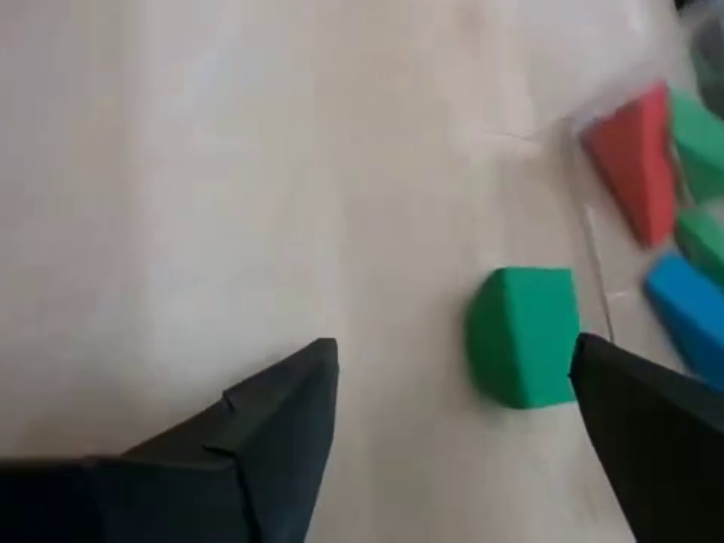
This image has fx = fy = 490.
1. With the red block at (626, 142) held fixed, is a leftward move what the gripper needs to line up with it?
no
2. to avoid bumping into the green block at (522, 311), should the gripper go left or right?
left
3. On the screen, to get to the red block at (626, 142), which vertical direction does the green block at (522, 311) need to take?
up
